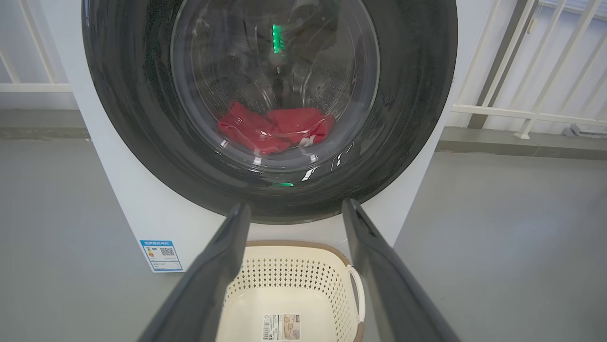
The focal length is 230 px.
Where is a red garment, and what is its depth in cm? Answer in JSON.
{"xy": [300, 126], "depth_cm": 46.0}
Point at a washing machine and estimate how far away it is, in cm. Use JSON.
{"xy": [264, 103], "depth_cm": 44.3}
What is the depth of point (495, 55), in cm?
111.6
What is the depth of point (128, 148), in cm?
33.6
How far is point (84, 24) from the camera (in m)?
0.252
